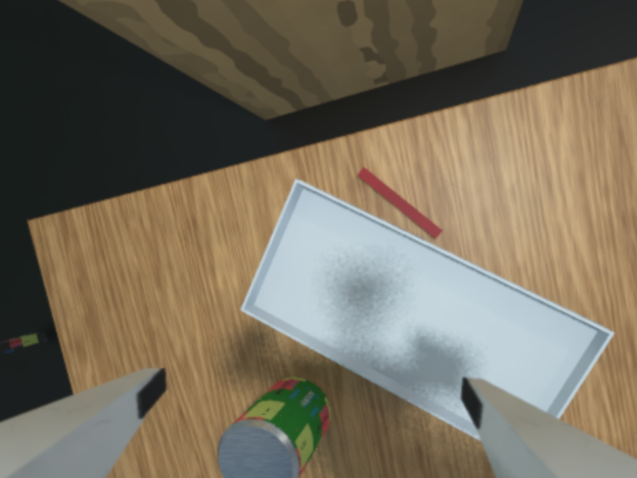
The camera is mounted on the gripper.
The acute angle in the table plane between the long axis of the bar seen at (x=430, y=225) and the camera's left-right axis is 38 deg.
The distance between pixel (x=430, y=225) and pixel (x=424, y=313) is 8.4 centimeters.
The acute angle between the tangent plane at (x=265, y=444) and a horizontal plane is 0 deg.
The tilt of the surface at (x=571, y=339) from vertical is 90 deg.
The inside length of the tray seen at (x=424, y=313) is 30.2 centimeters.
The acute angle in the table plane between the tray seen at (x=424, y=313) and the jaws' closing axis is 23 deg.
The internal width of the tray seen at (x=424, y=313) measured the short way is 13.6 centimeters.
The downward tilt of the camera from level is 73 deg.
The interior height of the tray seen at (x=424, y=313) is 2.4 centimeters.
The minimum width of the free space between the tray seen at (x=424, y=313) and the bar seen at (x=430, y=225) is 0.5 centimeters.
